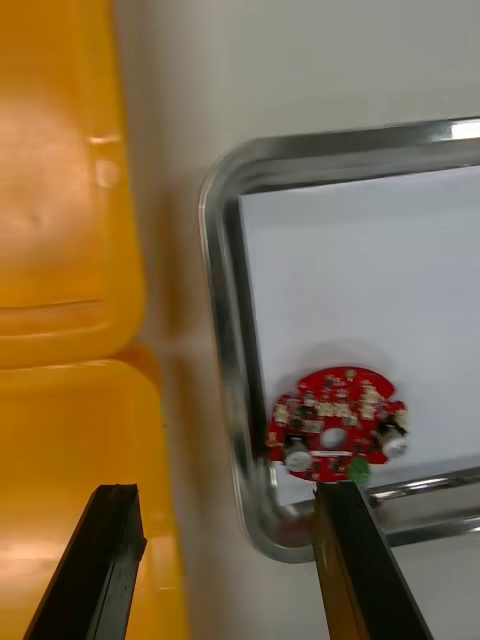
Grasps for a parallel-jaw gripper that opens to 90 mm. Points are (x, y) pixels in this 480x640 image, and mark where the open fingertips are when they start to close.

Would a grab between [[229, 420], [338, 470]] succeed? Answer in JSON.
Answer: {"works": false, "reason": "blocked"}

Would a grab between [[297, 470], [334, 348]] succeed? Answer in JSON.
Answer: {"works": true}

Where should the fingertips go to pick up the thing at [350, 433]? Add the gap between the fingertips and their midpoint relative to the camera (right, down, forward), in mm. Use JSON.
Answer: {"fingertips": [[293, 473], [336, 350]], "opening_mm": 88, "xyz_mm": [55, 67, 257]}

